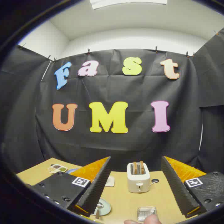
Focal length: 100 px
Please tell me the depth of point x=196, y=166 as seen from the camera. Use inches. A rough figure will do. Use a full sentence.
Point x=196, y=166 appears at a camera distance of 22 in.
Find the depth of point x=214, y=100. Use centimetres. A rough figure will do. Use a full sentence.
The camera sees point x=214, y=100 at a depth of 46 cm.
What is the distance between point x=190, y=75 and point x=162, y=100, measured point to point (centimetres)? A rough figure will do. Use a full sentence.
The actual distance between point x=190, y=75 and point x=162, y=100 is close to 46 cm.
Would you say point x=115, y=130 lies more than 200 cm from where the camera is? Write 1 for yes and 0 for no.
0
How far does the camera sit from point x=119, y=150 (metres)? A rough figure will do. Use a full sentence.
The camera is separated from point x=119, y=150 by 0.81 m.
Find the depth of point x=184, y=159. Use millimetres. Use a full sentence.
Relative to the camera, point x=184, y=159 sits at a depth of 652 mm.
